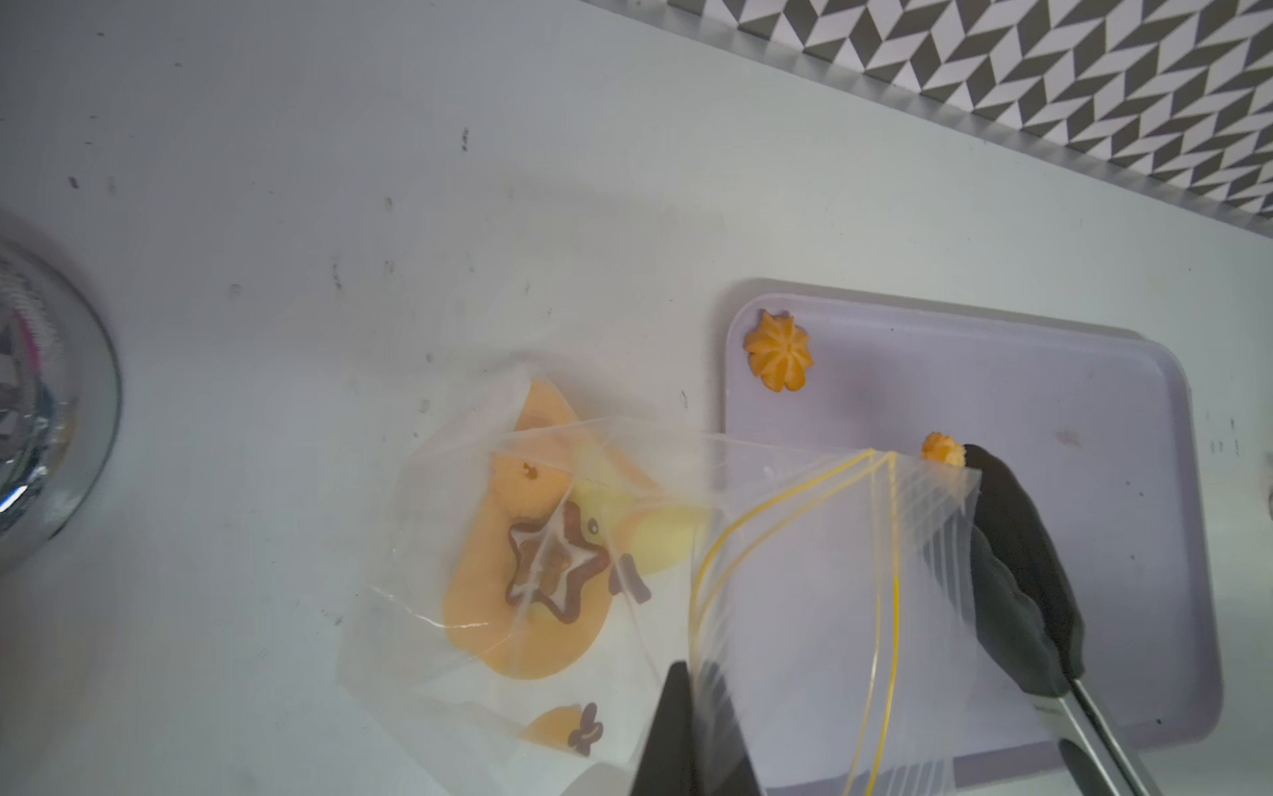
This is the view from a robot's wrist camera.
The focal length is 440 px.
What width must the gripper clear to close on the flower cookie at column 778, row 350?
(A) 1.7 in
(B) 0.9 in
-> (A)
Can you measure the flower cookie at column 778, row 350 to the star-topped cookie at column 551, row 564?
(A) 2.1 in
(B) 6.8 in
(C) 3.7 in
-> (B)
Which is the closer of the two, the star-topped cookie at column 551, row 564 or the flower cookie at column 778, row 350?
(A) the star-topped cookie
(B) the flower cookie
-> (A)
